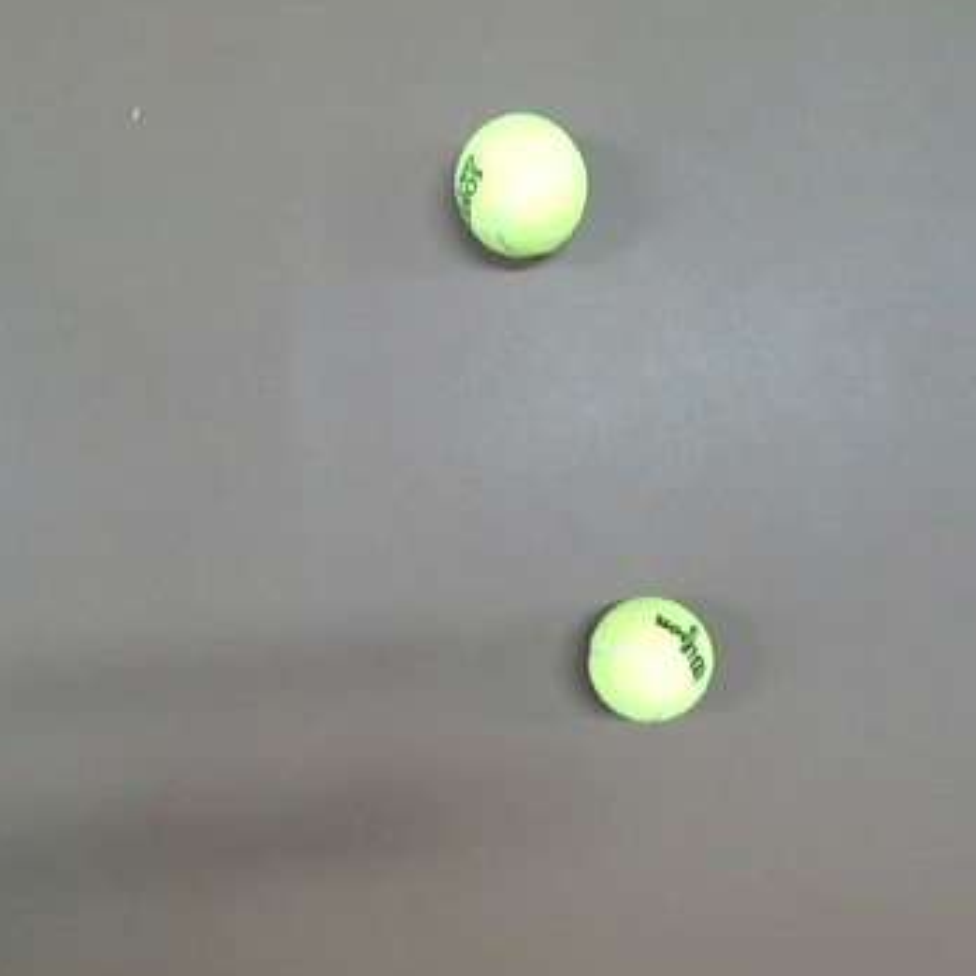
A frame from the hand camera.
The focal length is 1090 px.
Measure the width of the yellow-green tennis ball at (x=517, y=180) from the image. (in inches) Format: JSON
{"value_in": 2.6}
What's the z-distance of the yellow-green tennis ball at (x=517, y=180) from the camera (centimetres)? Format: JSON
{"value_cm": 52.9}
